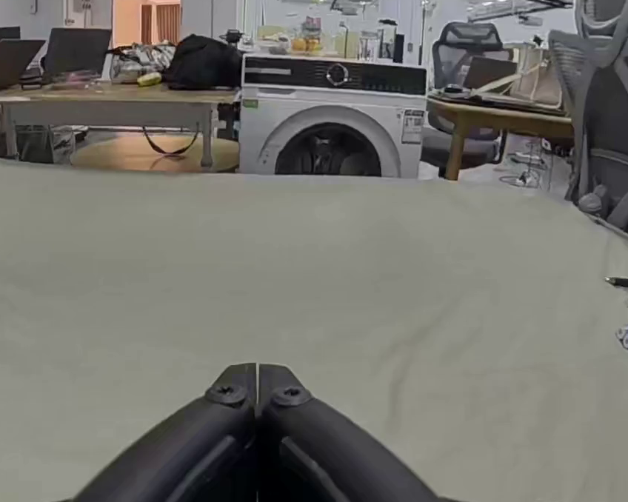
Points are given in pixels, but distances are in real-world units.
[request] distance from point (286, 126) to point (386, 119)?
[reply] 312 mm.
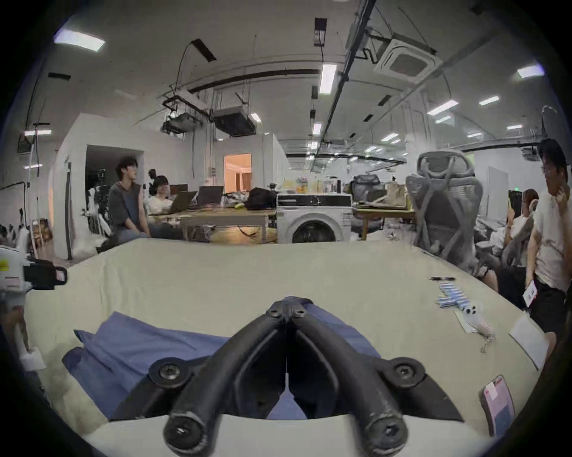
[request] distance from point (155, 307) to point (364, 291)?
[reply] 614 mm.
